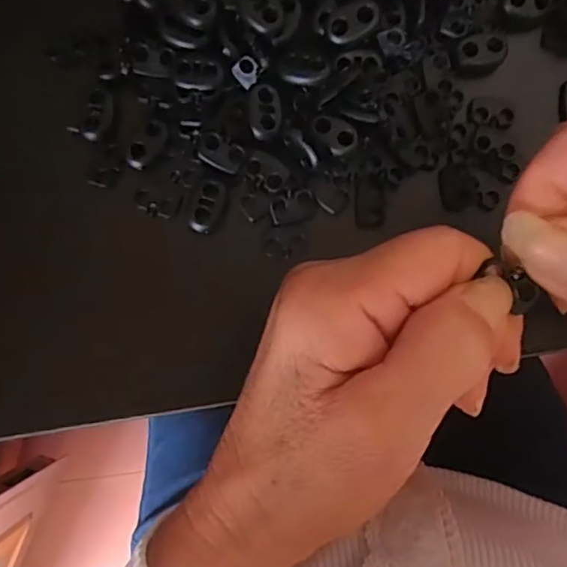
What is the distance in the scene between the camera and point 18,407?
501 mm

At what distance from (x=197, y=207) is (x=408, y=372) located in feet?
0.375

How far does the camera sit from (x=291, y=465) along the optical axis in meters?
0.149

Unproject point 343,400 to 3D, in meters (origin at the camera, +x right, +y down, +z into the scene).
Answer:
(0.015, 0.030, 0.143)

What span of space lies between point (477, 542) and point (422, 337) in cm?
21.2

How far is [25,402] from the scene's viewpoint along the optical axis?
50.8 cm

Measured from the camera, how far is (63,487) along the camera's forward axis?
84.8 centimetres

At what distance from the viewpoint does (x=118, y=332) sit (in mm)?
582

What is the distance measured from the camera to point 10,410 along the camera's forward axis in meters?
0.493

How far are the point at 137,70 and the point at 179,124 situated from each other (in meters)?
0.026

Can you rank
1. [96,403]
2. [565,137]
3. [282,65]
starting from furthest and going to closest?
[96,403] → [282,65] → [565,137]

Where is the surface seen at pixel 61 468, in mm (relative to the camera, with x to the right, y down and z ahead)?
(-335, 280, 837)

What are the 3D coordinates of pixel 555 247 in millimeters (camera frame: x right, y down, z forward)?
(70, -9, 147)

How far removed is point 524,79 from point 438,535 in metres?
0.226

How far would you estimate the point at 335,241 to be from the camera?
22.9 centimetres

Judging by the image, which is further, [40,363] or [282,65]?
[40,363]

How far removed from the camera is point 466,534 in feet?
0.997

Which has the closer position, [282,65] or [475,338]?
[475,338]

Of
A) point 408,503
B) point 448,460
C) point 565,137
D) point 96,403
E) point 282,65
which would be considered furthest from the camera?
point 96,403

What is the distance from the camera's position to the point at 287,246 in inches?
8.71

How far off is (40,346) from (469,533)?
399mm

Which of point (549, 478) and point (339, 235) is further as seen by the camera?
point (549, 478)

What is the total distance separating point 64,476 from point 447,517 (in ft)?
2.302
